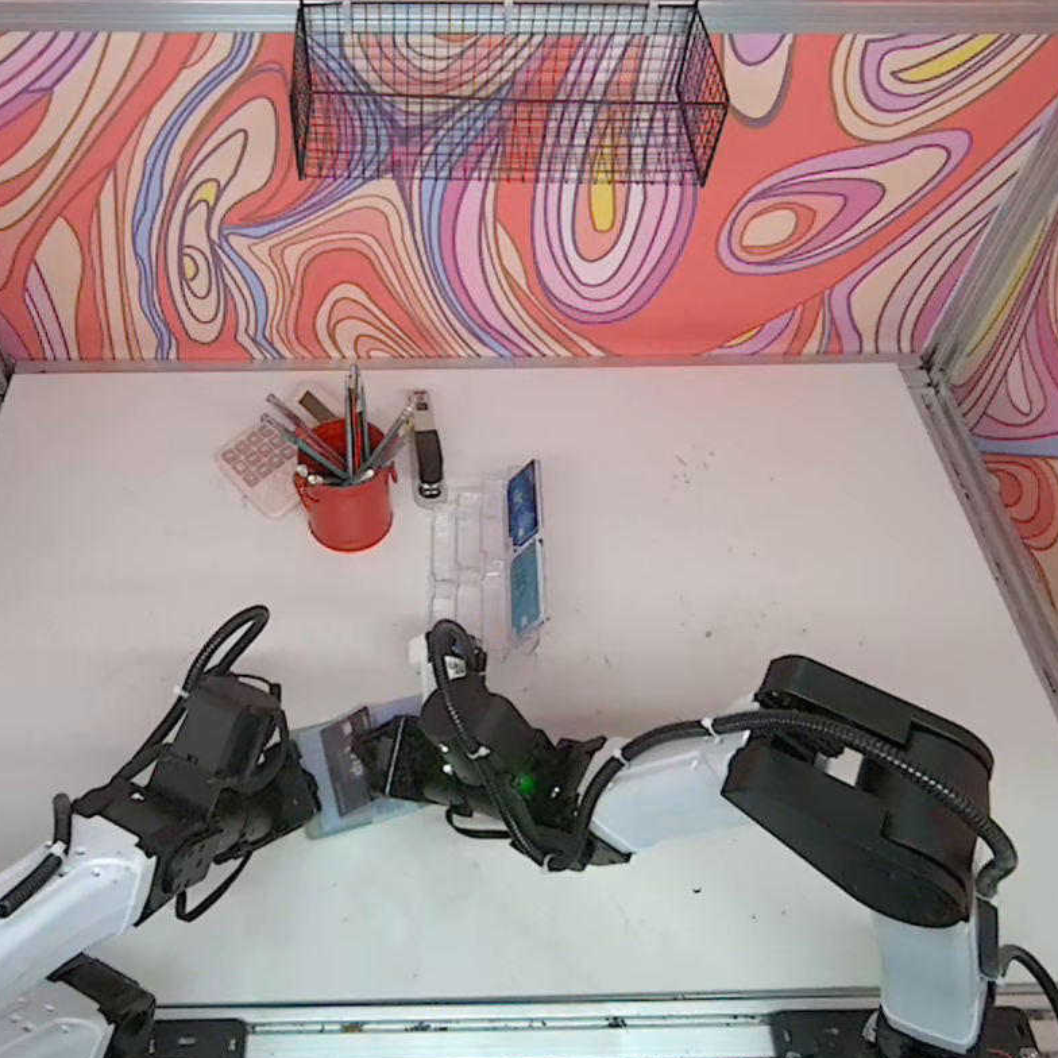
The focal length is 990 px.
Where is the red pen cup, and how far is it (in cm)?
(346, 474), 104.2 cm
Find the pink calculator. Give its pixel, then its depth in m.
(262, 458), 1.124 m
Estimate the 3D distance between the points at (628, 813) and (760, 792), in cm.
15.6
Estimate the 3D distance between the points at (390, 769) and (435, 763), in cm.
3.6
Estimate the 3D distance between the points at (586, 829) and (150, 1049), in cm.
33.8
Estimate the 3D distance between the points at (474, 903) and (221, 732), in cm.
30.2
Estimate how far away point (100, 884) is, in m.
0.564
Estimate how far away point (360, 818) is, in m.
0.869
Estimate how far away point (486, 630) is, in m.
0.940
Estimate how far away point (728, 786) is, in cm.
52.5
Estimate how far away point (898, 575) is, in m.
1.047
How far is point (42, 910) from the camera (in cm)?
52.5
